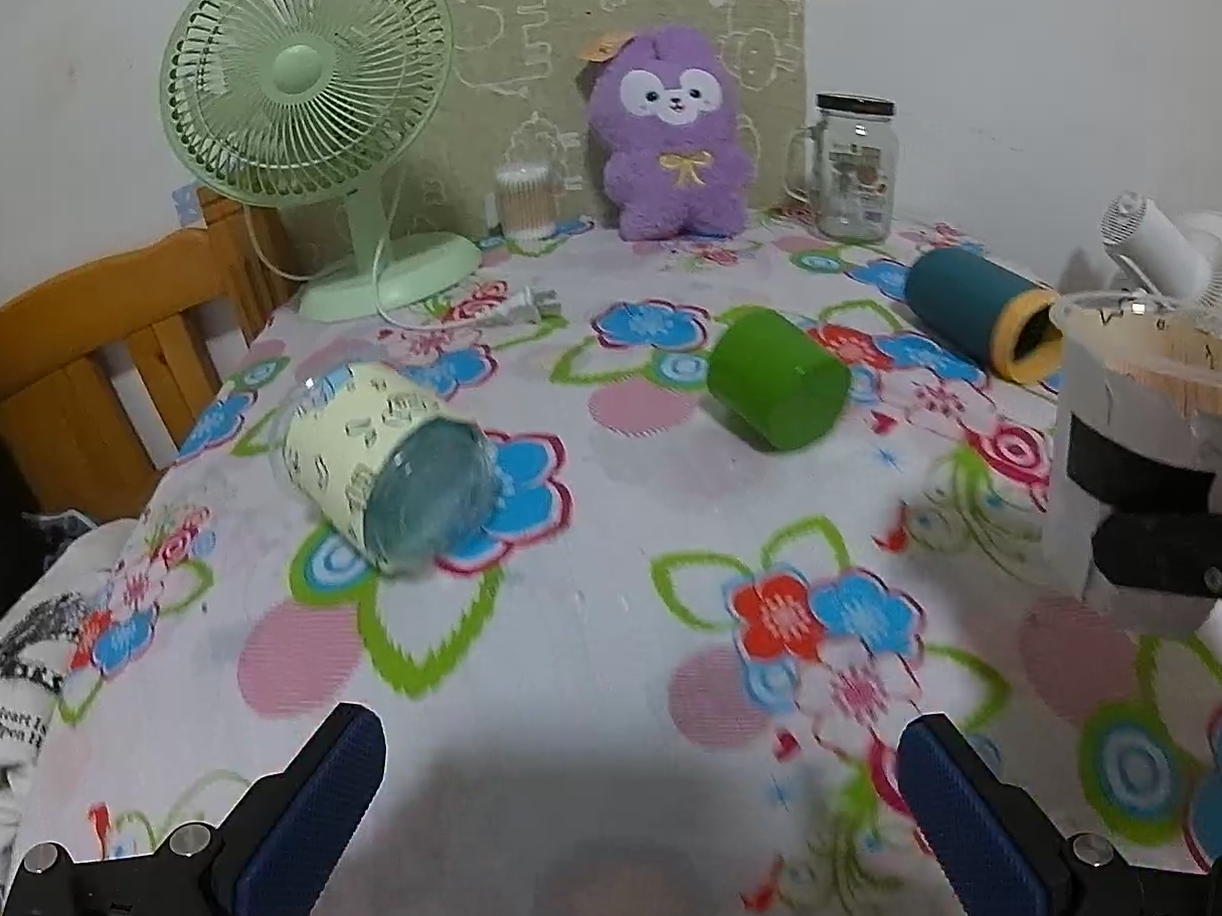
If the green fan stays put and the jar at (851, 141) is nudged sideways toward it, is the jar nudged left or right? left
If only the right half of the picture were kept, would the jar be cropped out? no
After a top-bottom mirror of this image, would the green fan sit in the right or left half? left
Ranked by vertical place in the image, with rank 1 nearest the top edge, which of the green fan or the green cup has the higher-numbered rank? the green cup
